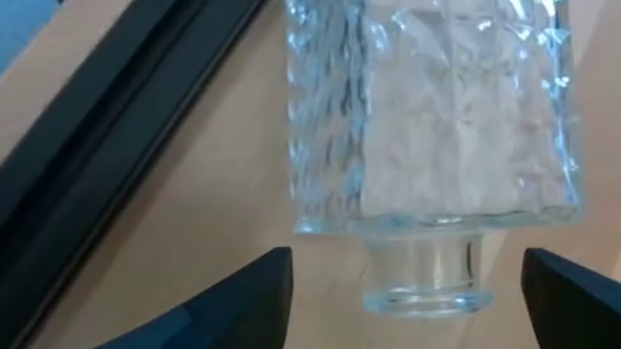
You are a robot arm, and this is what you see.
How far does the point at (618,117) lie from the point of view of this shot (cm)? 15.7 centimeters
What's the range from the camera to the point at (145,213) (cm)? 11.3 centimeters
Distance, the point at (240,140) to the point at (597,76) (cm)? 13.2 centimeters
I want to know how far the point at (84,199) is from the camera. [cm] 10.4 centimeters
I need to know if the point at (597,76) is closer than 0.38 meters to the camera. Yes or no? Yes
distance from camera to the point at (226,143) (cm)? 12.0 centimeters
